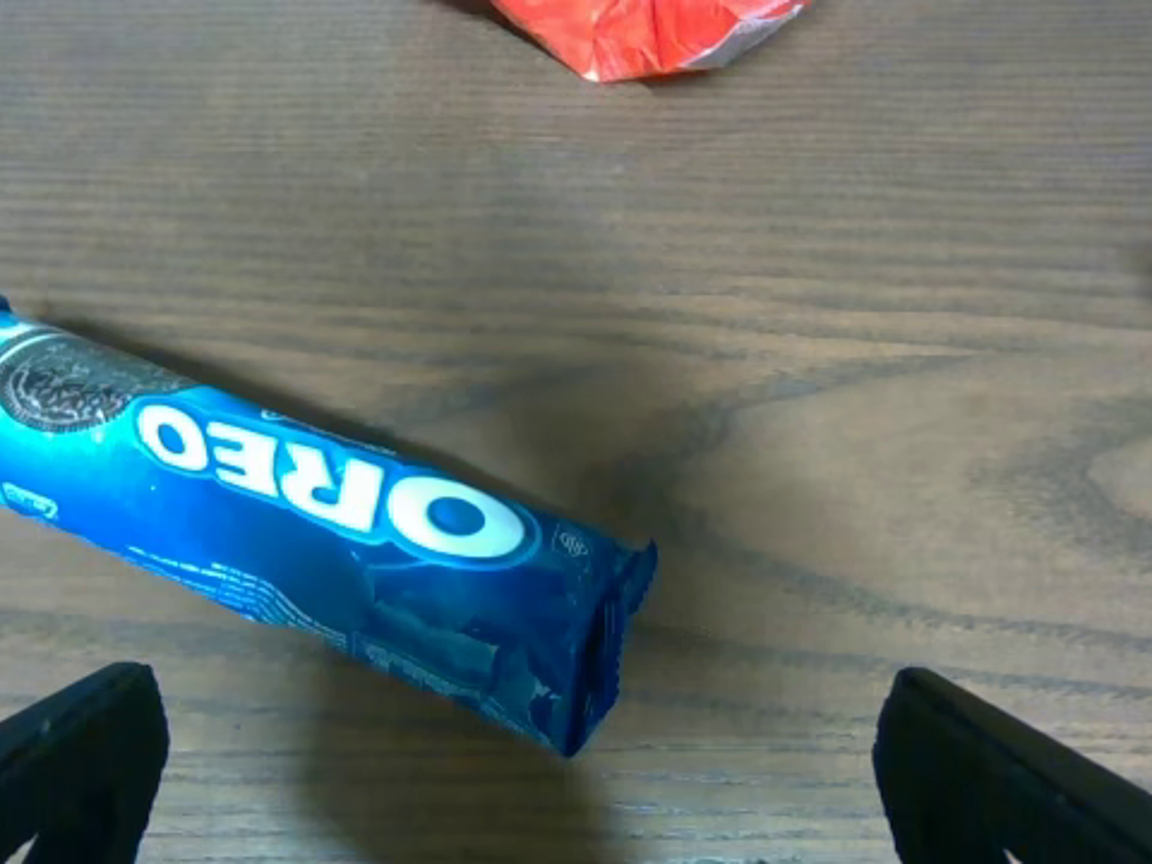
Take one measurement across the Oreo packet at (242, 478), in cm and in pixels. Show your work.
True size ~ 4.4 cm
Edge pixels: (197, 590), (271, 410)
Size in pixels = sqrt((271 - 197)**2 + (590 - 410)**2) = 195 px
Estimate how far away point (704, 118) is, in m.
0.245
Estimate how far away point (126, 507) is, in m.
0.169
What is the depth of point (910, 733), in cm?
8.7
